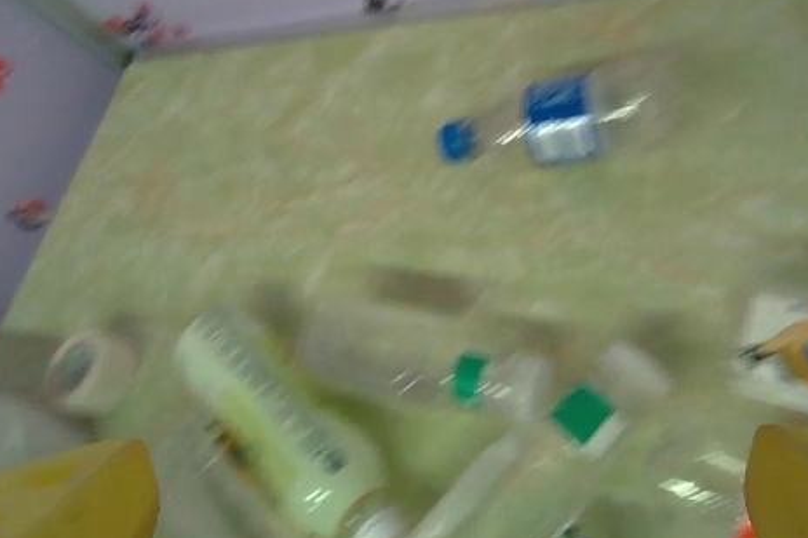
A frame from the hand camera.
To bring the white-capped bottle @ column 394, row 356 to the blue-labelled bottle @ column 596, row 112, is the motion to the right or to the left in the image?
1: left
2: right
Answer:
2
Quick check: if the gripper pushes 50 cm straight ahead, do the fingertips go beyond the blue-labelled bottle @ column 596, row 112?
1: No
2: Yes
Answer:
2
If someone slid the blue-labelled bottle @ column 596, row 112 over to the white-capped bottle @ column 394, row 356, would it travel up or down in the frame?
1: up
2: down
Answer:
2
